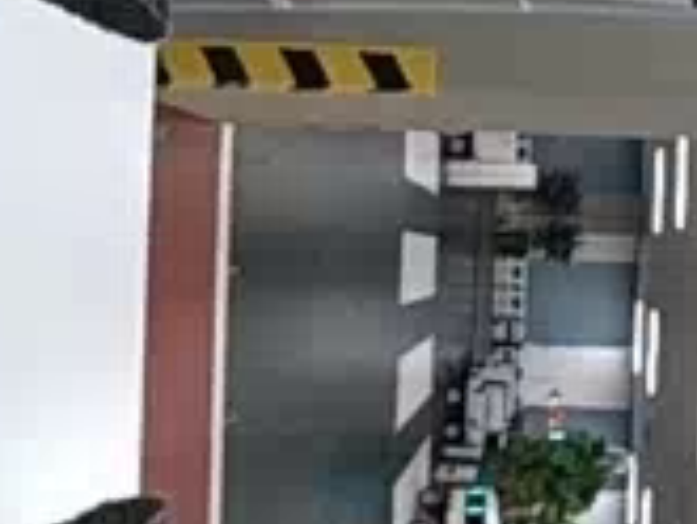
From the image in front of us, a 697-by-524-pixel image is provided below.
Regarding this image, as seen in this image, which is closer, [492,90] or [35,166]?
[35,166]

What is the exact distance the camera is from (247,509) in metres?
3.744

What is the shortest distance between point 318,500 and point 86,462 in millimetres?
4301

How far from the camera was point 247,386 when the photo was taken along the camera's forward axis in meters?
3.681

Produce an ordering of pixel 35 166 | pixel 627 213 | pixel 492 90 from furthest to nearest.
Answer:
pixel 627 213 > pixel 492 90 > pixel 35 166

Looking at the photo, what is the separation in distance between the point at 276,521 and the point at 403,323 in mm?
3130

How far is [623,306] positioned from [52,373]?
9585 millimetres

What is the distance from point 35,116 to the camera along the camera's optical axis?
0.538m

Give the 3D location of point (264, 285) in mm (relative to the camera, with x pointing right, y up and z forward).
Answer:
(-316, -94, 3820)

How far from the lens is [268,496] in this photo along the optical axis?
4012 mm

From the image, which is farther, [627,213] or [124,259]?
[627,213]

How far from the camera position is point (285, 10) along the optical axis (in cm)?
216.2

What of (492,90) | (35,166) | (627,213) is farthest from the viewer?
(627,213)

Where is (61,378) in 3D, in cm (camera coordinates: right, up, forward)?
(-16.2, -6.8, 57.2)

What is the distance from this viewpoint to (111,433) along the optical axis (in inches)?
24.85

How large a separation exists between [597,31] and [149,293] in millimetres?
1468

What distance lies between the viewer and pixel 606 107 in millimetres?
2283

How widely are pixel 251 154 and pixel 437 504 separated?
5207mm

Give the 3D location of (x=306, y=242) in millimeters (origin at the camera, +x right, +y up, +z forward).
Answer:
(-174, 89, 4430)

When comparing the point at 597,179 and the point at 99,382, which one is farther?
the point at 597,179

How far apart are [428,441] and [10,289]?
8.355m

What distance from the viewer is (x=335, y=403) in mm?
5085

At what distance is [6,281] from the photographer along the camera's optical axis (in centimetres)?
51.7
